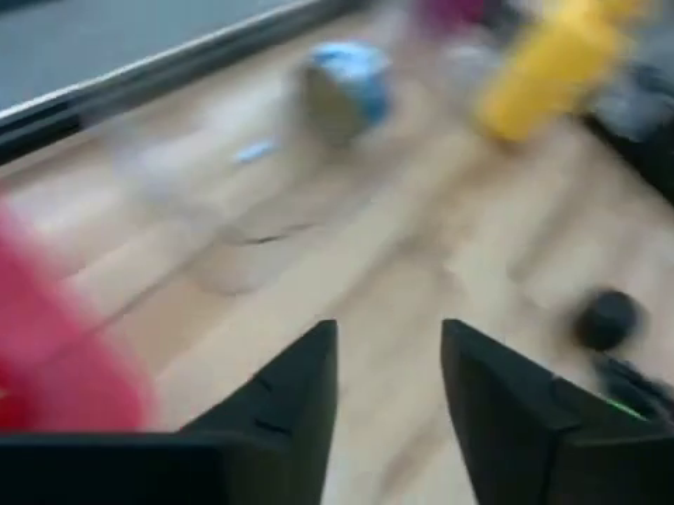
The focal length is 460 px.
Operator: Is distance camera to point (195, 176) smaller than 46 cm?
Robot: Yes
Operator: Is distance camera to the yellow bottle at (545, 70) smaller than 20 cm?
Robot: No
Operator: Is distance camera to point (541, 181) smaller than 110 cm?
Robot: Yes
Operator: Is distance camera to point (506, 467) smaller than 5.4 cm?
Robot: No
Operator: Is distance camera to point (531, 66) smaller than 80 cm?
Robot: Yes
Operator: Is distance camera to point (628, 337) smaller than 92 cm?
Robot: Yes
